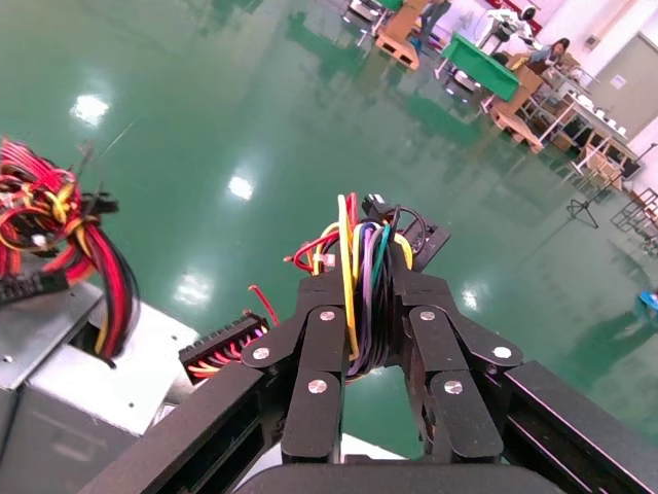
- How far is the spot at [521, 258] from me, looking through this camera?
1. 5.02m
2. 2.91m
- 2
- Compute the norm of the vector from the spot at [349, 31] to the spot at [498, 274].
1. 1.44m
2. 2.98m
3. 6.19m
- 2
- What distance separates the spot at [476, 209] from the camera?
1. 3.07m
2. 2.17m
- 1
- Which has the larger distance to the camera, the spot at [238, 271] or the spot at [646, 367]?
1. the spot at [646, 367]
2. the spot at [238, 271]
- 1
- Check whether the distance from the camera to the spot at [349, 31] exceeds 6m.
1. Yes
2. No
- 2
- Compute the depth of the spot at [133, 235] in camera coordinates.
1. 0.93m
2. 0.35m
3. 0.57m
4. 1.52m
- 4
